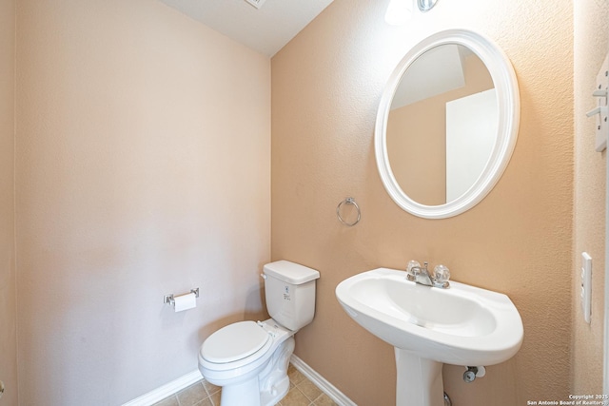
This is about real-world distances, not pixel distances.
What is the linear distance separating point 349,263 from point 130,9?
2007 millimetres

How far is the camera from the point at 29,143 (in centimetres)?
101

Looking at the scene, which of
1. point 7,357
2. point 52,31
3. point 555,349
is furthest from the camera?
point 52,31

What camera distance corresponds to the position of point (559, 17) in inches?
26.4

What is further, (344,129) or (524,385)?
(344,129)

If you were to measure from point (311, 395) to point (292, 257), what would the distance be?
88 centimetres

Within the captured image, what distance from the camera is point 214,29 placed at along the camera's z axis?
1547mm

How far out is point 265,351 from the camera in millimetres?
1182

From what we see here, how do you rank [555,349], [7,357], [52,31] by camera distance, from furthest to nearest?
[52,31], [7,357], [555,349]

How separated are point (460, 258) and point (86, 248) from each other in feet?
6.04

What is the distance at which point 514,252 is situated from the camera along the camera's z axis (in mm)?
740

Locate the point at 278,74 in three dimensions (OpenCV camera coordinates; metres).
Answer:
(-0.22, -1.08, 1.76)

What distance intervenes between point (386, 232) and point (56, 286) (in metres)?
1.71

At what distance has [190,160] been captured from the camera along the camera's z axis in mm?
1452

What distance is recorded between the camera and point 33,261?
3.35ft

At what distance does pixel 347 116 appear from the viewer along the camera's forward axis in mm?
1238

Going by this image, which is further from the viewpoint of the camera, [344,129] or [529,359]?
[344,129]

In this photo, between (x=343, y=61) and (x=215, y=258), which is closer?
(x=343, y=61)

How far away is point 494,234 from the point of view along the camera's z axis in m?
0.78

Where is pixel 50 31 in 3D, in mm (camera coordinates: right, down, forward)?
(-1280, -864, 1053)

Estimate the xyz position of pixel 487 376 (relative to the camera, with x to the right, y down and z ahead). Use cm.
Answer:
(69, 65, 79)

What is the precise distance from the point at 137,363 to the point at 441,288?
1.74 meters

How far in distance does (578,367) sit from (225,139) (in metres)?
1.95
